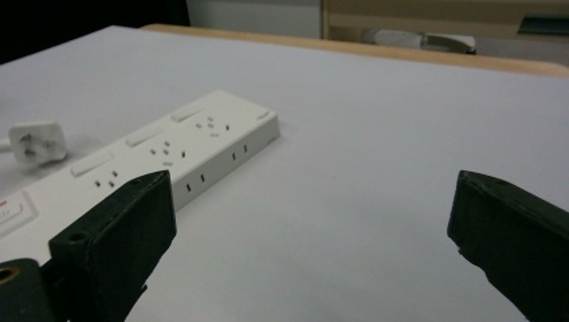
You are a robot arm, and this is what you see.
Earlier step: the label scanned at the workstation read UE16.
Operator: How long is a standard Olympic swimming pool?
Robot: A standard Olympic swimming pool is 50 metres long.
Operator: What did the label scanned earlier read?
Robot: The label scanned earlier read UE16.
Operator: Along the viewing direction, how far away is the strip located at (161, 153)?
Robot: 223 mm
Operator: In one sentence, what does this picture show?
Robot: It shows a gripper's view of a pale table with a white multi-socket power strip and a plug lying on its left side.
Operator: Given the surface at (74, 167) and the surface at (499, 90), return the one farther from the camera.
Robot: the surface at (499, 90)
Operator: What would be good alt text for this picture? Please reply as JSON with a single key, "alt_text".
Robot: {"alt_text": "A white power strip and a plug on a pale table, seen between two dark gripper fingers"}
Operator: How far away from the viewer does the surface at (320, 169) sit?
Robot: 229 mm
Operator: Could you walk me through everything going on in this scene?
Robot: A long white power strip with several sockets lies on a pale tabletop, with a white plug beside it on the left. Two dark gripper fingers reach in from the left and right edges, with open table between them. Past the table's wood-coloured edge, the background is blurry, with a few indistinct objects.
